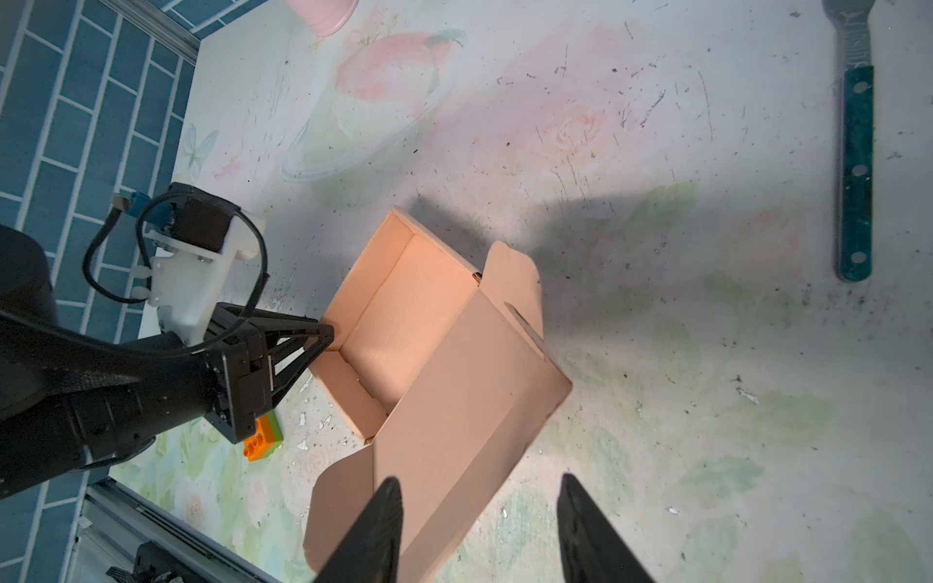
L/R of the box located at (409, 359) w.r.t. gripper - Left.
the box camera range - 29.8cm.
